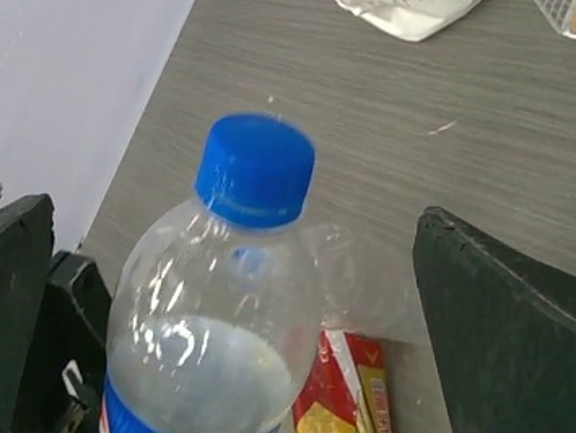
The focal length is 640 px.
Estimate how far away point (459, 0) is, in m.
0.518
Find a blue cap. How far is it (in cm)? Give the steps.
Pixel: (259, 161)
Edges: (240, 226), (270, 116)
Size in pixels = sqrt((270 - 240)^2 + (226 - 116)^2) = 114 px
Actual size: about 3.0 cm
Depth = focal length * actual size / size in pixels = 640 * 3.0 / 114 = 16.8 cm
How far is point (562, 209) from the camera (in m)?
0.441
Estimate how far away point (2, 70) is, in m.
0.789
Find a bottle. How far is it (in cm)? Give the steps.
Pixel: (215, 316)
Edges: (111, 314), (317, 332)
Size in pixels = sqrt((317 - 111)^2 + (332 - 314)^2) = 207 px
Actual size: about 6.3 cm
Depth = focal length * actual size / size in pixels = 640 * 6.3 / 207 = 19.5 cm
